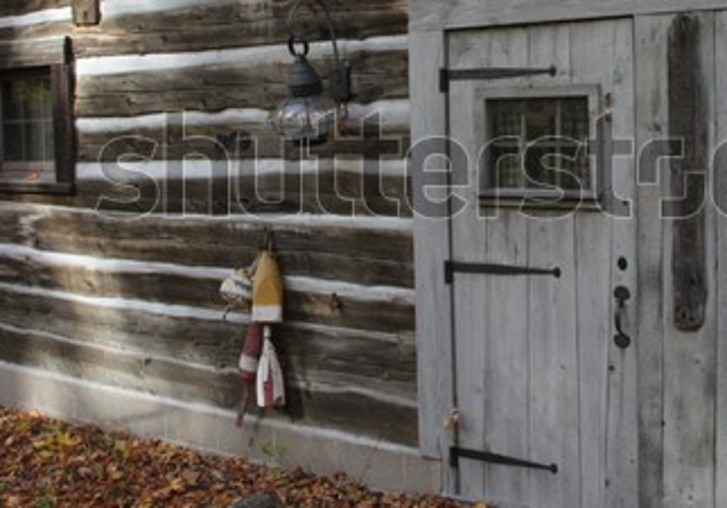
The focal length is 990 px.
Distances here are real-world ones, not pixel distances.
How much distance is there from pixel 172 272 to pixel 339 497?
1.96 m

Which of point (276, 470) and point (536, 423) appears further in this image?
point (276, 470)

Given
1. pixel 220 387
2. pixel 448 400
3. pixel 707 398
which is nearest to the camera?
pixel 707 398

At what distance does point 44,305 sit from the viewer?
25.4ft

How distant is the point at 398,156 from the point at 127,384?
2.93 m

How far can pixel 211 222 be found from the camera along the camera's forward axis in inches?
254

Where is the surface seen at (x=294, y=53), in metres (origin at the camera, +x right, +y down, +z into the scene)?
(-0.38, -1.11, 5.46)

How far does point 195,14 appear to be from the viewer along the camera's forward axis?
6.30 metres

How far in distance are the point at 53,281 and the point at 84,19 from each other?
197 centimetres

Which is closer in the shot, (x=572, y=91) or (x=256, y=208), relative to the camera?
(x=572, y=91)

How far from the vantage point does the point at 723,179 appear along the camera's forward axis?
14.2 ft

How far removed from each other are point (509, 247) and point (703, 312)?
1.04 m

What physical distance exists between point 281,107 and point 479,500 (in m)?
2.39

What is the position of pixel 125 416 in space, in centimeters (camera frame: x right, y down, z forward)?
(-165, 113, 724)

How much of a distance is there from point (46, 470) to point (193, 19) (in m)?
3.05

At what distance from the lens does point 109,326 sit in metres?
7.27

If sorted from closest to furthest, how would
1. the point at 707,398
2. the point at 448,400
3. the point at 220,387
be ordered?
the point at 707,398, the point at 448,400, the point at 220,387

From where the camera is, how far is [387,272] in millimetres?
5601

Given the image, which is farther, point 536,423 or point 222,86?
point 222,86

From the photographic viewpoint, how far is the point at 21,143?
8014 mm

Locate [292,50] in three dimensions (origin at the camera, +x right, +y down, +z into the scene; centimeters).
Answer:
(-39, -112, 544)

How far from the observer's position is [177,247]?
6681 millimetres

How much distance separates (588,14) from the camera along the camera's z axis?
4.57m
